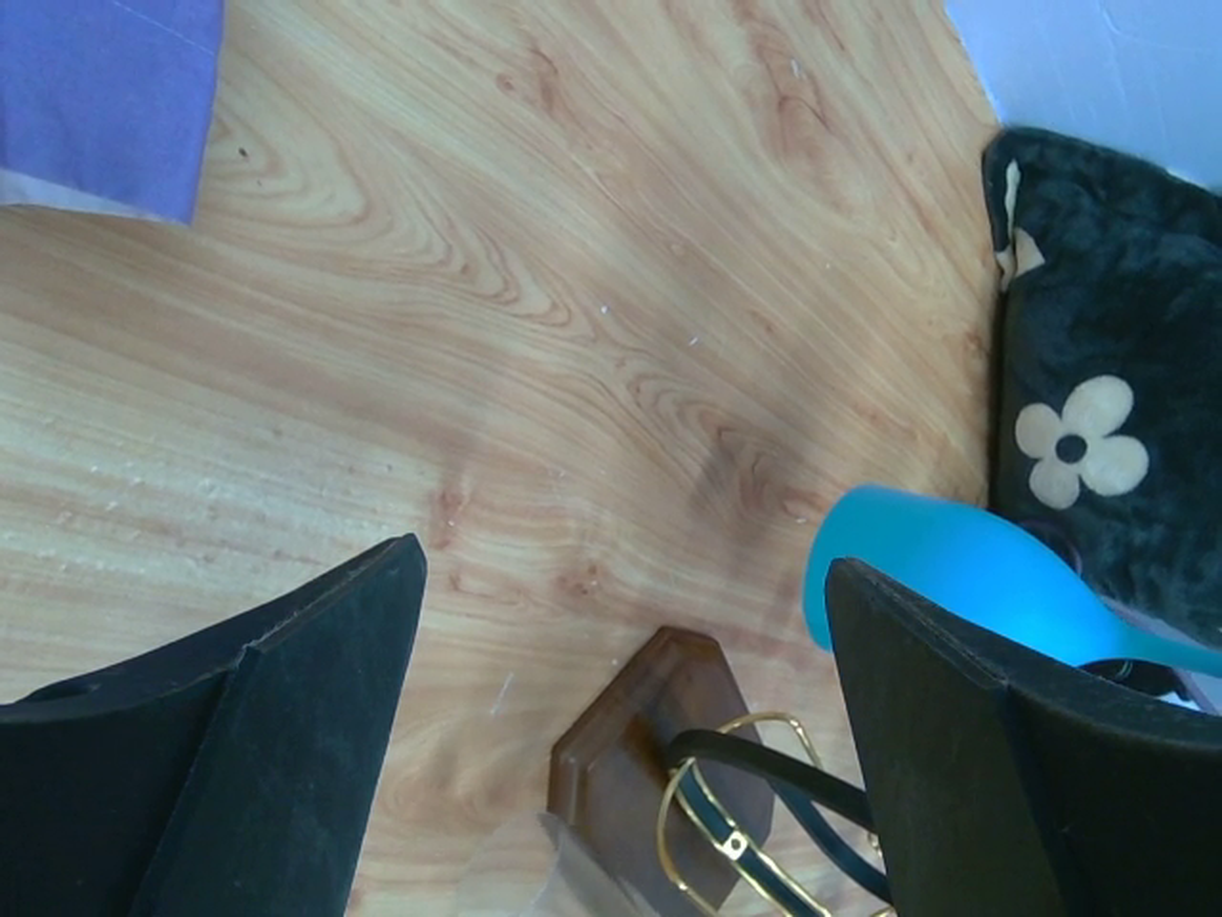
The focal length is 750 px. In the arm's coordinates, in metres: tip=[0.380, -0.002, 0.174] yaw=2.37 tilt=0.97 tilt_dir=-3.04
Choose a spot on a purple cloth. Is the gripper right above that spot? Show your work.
Purple cloth: at (107, 81)
Going straight down, the gripper lands at: (316, 449)
Gap right in the picture ≈ -0.059 m
Gap up in the picture ≈ 0.105 m
Picture right, in the arm's axes = (cos(yaw), sin(yaw)) = (cos(2.37), sin(2.37)) = (-0.717, 0.697)
Picture up, in the arm's axes = (-sin(yaw), cos(yaw)) = (-0.697, -0.717)
Move = gap right × picture right + gap up × picture up = -0.059 × (-0.717, 0.697) + 0.105 × (-0.697, -0.717) = (-0.031, -0.116) m
Target = tip + move = (0.380, -0.002) + (-0.031, -0.116) = (0.349, -0.118) m
Length of the move = √((-0.031)² + (-0.116)²) = 0.120 m
Lined up (within 0.02 m)? 0.120 ≥ 0.02, so no
